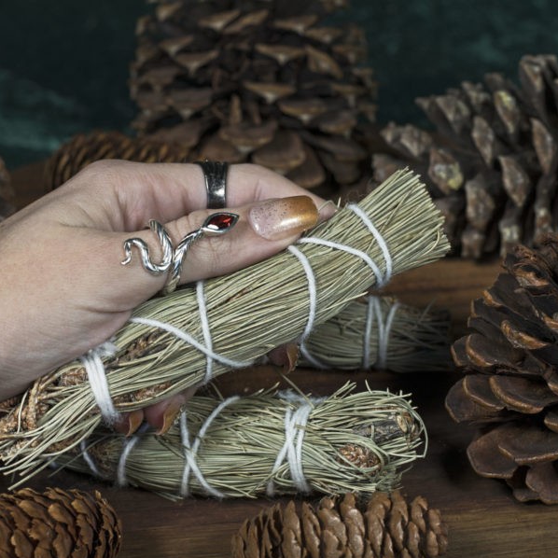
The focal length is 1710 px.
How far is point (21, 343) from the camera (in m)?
0.575
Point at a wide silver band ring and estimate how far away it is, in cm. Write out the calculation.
Pixel: (215, 182)
Edges: (212, 161), (217, 208)
Apparent span = √((217 - 212)² + (208 - 161)²) = 47 px
Physical span ≈ 1.7 cm
Distance from the camera = focal length · physical span / apparent span = 1710 · 1.7 / 47 = 61.9 cm
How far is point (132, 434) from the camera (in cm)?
60.9
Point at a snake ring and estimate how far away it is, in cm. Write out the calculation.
Pixel: (180, 250)
Edges: (124, 265), (239, 216)
Apparent span = √((239 - 124)² + (265 - 216)²) = 125 px
Physical span ≈ 4.3 cm
Distance from the camera = focal length · physical span / apparent span = 1710 · 4.3 / 125 = 58.8 cm
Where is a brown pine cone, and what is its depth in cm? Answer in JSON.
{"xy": [333, 556], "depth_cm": 53.9}
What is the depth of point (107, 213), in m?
0.608
